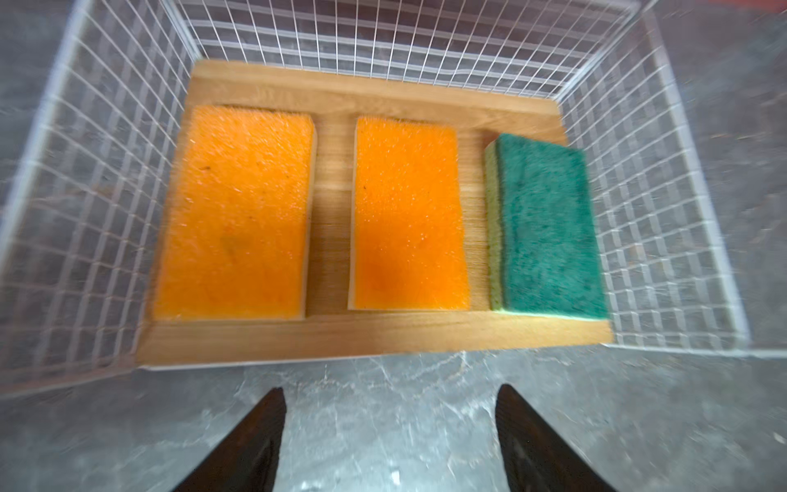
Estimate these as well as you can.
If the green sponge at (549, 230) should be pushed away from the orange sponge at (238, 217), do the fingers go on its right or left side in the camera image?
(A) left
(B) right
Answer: (A)
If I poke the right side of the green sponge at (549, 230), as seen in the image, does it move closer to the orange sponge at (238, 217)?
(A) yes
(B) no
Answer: (A)
